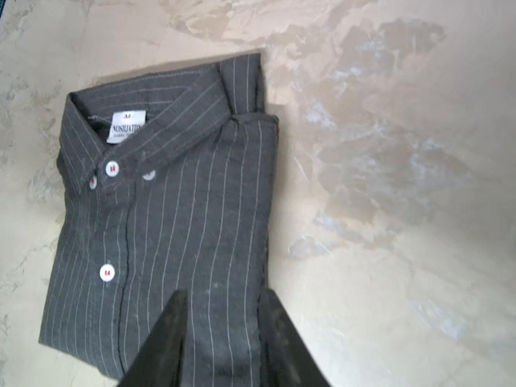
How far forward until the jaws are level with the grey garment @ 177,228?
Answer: It's 8.7 cm.
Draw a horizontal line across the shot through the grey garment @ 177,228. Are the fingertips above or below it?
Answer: In the shot, the fingertips are below the grey garment @ 177,228.
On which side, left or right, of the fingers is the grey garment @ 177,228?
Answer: Left, judging by the image.
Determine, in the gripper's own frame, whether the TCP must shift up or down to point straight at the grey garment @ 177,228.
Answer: Shift down.
